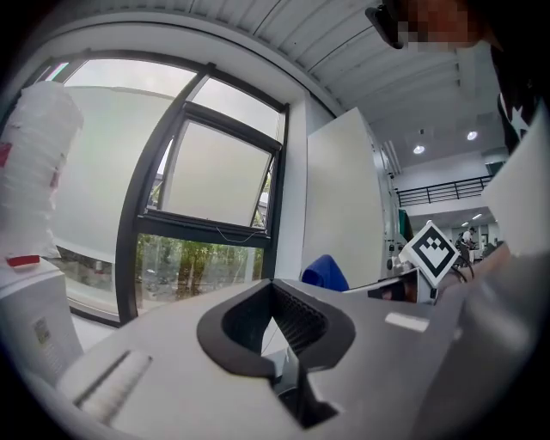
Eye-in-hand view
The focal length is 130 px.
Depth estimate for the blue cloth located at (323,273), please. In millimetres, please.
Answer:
about 159 mm
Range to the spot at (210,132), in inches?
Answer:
about 32.0 in
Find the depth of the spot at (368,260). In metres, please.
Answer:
about 0.443 m
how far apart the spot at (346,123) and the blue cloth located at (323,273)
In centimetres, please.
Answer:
about 84.9 cm
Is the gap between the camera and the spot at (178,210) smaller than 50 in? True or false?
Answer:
true
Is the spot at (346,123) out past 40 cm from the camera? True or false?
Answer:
true
